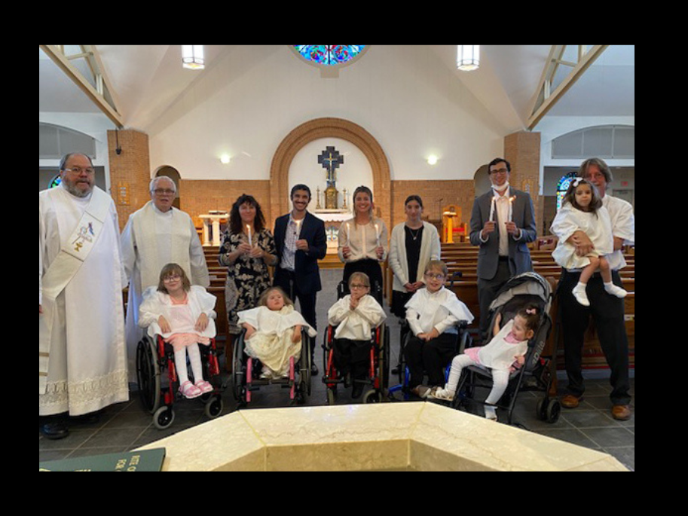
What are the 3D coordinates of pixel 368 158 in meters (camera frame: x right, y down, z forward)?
(0.69, -2.84, 12.29)

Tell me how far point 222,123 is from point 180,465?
39.0 ft

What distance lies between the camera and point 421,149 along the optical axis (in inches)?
484

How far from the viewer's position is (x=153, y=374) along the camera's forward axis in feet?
9.28

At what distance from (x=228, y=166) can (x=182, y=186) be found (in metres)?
1.38

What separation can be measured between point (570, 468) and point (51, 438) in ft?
9.61

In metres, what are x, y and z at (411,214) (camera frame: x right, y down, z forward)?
(0.57, -0.37, 3.63)

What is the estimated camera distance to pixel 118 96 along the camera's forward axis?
391 inches

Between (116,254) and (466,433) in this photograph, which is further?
(116,254)

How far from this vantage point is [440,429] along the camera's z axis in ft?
4.50

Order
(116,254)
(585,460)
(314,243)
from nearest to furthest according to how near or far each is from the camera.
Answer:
1. (585,460)
2. (116,254)
3. (314,243)

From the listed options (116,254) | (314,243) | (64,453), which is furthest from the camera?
(314,243)

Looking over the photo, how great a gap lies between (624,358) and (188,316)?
2958 millimetres

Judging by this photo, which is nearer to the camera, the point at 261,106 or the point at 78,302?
the point at 78,302

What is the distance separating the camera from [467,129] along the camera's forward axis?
40.3 ft

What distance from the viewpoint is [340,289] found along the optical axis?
3.57 meters

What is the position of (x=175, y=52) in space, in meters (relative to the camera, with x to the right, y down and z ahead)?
(-3.84, -4.68, 9.69)

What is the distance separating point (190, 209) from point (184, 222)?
9.24 m

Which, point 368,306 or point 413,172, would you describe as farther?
point 413,172

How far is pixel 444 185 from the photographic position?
1237 cm

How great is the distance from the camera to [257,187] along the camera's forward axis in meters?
12.1

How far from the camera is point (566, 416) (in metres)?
2.92

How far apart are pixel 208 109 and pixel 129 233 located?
9682 millimetres
